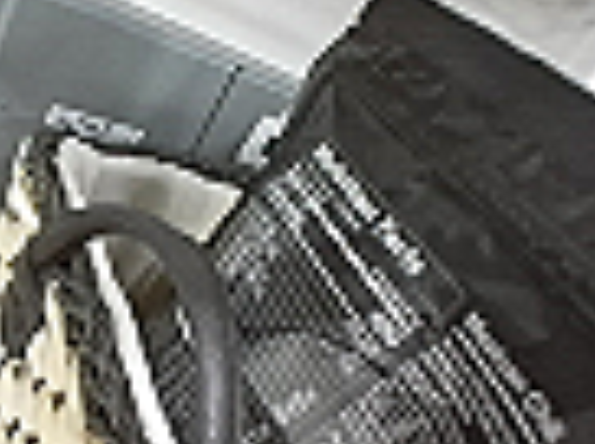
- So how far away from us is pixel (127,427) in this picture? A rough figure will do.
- 17 centimeters
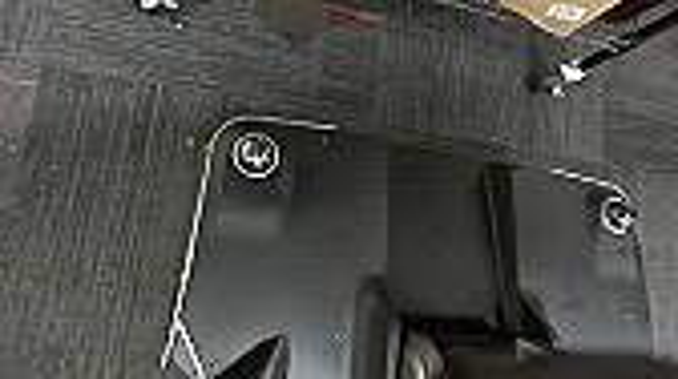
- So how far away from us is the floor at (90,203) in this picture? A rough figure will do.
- 64 centimeters
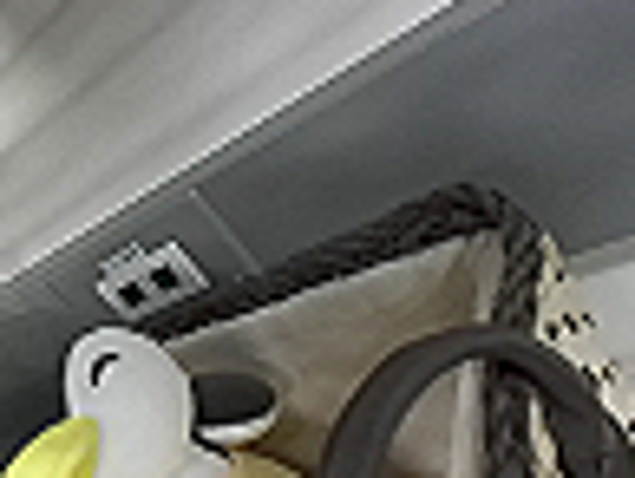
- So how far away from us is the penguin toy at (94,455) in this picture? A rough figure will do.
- 18 centimeters
